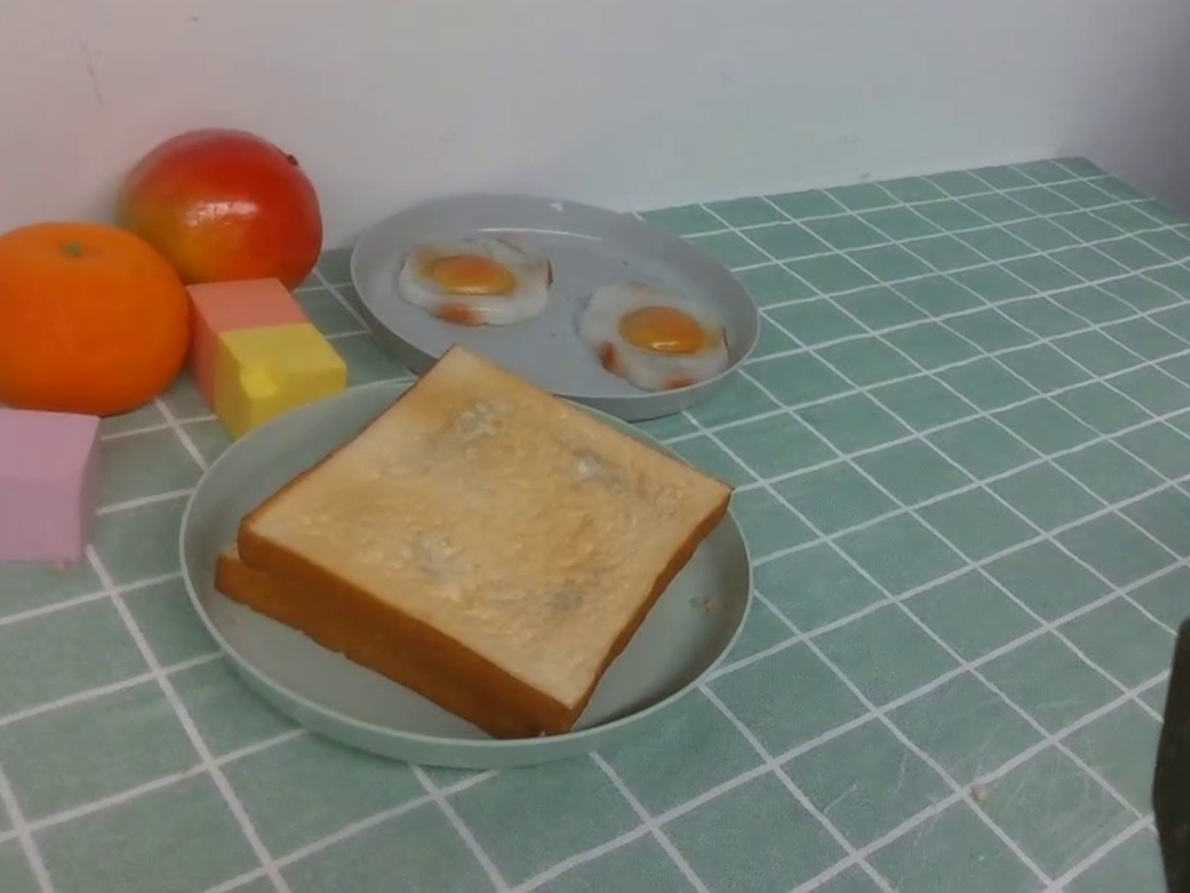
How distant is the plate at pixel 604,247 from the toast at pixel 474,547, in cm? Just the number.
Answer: 30.6
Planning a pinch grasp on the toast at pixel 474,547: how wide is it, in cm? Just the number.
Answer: 11.2
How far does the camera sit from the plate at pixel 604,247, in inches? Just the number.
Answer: 27.4
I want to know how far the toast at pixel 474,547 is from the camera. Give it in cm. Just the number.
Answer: 41.5
